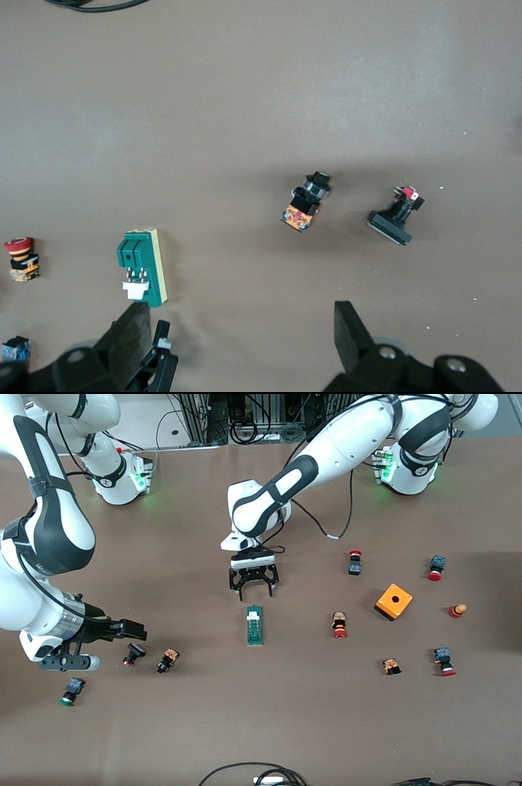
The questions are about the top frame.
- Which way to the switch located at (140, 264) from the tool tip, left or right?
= left
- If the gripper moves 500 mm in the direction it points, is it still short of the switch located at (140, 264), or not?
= No.
